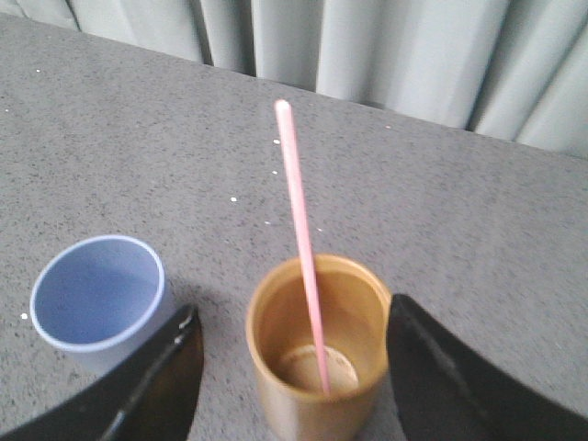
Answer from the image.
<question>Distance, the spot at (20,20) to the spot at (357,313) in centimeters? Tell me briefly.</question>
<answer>Roughly 67.9 centimeters.</answer>
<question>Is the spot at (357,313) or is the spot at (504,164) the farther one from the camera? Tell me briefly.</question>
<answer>The spot at (504,164) is the more distant one.</answer>
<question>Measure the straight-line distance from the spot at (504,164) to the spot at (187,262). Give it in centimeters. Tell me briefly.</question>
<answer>Approximately 34.6 centimeters.</answer>
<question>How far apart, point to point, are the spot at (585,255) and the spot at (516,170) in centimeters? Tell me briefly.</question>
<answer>The distance is about 11.1 centimeters.</answer>
